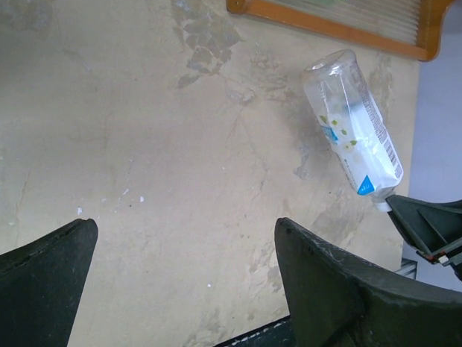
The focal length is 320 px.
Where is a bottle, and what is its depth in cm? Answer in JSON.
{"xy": [343, 104], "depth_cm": 35.3}
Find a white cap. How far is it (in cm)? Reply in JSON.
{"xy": [382, 207], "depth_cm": 41.0}
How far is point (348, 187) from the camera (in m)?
0.589
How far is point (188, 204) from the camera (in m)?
0.415
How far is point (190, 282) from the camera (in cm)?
43.0
